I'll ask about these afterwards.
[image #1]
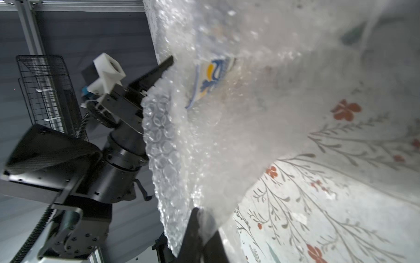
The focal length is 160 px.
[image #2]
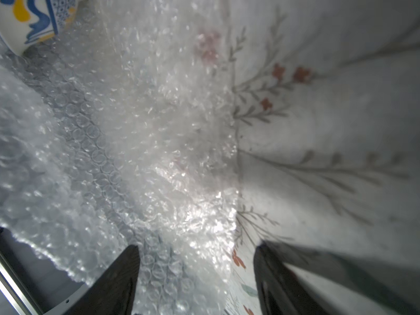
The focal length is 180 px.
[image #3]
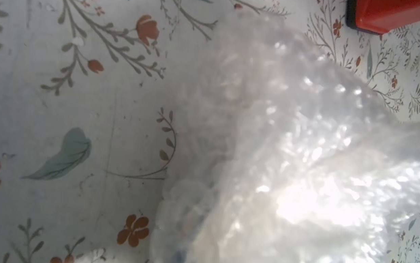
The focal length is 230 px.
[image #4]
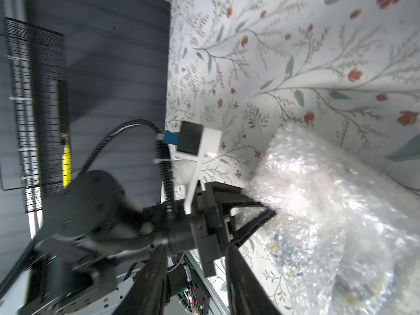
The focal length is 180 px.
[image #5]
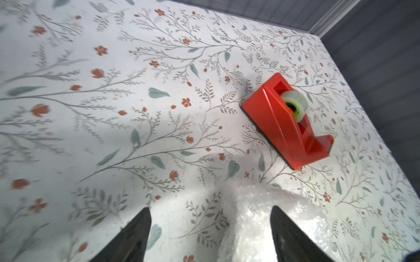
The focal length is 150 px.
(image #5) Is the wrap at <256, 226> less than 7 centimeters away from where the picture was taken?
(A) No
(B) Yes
(A)

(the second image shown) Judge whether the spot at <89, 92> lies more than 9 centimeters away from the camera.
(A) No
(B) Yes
(B)

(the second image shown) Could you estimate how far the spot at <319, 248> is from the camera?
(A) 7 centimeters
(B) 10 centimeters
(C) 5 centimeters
(A)

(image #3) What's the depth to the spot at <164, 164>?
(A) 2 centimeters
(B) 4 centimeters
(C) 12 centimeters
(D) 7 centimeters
(C)

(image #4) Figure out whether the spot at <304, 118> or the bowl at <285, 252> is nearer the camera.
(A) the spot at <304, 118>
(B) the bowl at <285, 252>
(B)

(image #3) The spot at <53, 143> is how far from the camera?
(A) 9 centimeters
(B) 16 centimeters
(A)

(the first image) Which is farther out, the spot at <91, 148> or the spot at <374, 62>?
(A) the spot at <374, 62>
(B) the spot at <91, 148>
(B)

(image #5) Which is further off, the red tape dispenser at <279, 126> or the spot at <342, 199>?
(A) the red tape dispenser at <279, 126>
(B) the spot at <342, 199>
(B)

